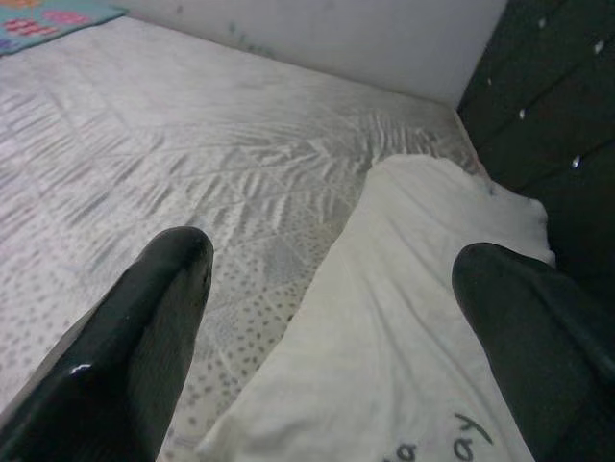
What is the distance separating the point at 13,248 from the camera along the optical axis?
51.1cm

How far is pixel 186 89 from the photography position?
1007mm

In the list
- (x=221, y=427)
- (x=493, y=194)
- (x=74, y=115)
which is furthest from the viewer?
(x=74, y=115)

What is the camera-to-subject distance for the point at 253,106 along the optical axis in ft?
3.365

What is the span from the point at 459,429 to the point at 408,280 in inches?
5.93

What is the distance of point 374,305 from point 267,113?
0.747 m

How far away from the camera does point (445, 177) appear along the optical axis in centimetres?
64.8

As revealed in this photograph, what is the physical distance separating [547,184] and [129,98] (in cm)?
94.1

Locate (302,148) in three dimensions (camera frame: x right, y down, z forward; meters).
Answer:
(-0.029, -0.194, 0.920)

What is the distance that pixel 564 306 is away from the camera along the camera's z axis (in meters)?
0.069

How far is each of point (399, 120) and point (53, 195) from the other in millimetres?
938

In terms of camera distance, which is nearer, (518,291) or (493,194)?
(518,291)

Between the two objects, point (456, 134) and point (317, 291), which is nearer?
point (317, 291)

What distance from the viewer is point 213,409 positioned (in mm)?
419

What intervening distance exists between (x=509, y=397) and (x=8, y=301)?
54.8 centimetres

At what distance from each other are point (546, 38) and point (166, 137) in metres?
0.912

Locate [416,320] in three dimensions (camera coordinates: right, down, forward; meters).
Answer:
(0.100, 0.088, 0.386)

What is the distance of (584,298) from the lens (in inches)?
2.77

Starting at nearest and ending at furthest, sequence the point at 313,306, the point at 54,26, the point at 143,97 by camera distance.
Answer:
1. the point at 313,306
2. the point at 143,97
3. the point at 54,26

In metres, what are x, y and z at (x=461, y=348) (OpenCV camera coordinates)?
(0.139, 0.111, 0.371)

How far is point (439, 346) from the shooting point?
369 mm

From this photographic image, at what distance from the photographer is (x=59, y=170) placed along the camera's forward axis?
0.647 m

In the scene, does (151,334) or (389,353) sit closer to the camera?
(151,334)
